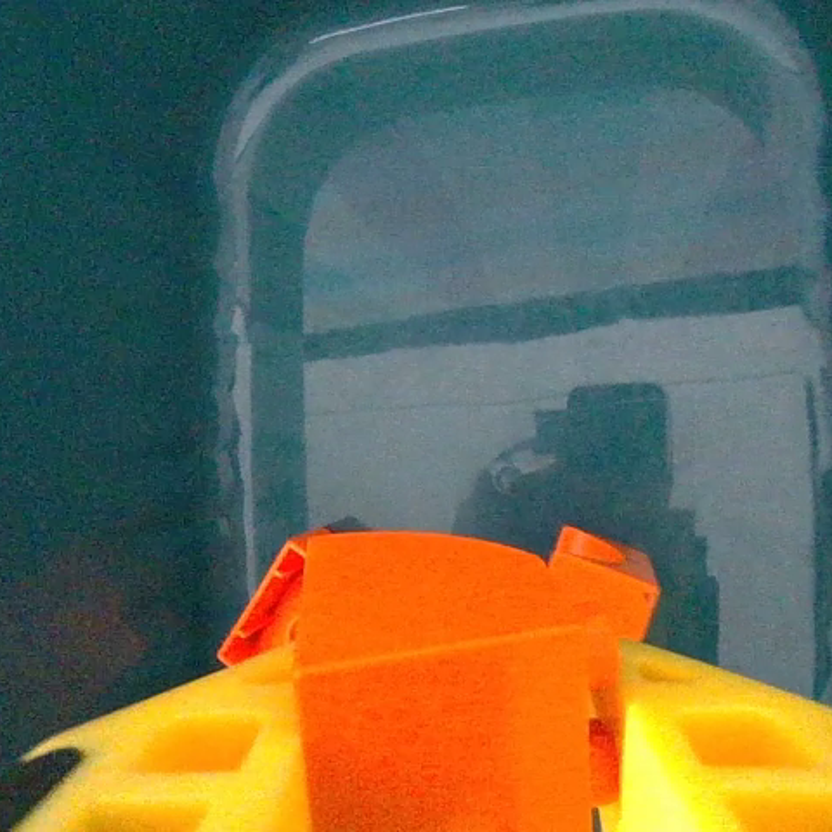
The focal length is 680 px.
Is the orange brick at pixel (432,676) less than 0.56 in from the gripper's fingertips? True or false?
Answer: false
